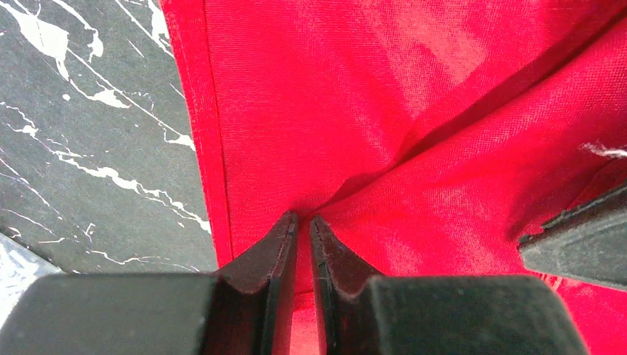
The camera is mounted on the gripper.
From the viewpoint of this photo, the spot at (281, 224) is 13 cm away.
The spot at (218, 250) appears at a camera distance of 16 cm.
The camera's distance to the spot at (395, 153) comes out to 13 cm.
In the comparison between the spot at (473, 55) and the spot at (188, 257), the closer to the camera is the spot at (473, 55).
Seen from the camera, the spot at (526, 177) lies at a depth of 13 cm.
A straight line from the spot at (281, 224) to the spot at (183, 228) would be 6 cm long.
